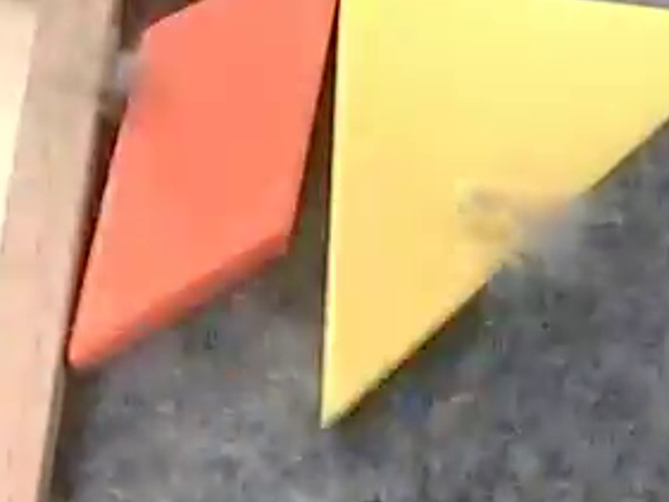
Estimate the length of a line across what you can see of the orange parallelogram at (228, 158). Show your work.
True span ≈ 2.5 cm
Endpoints: (119, 132), (302, 176)
Span in the image = √((302 - 119)² + (176 - 132)²) = 188 px
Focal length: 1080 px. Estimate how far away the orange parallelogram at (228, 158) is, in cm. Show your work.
Distance = focal length × true span / span in the image = 1080 × 2.5 / 188 = 14.4 cm
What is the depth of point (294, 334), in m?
0.155
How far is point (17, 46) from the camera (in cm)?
14.7
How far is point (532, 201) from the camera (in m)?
0.153
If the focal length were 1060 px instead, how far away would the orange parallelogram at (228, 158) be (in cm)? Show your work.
Distance = focal length × true span / span in the image = 1060 × 2.5 / 188 = 14.1 cm
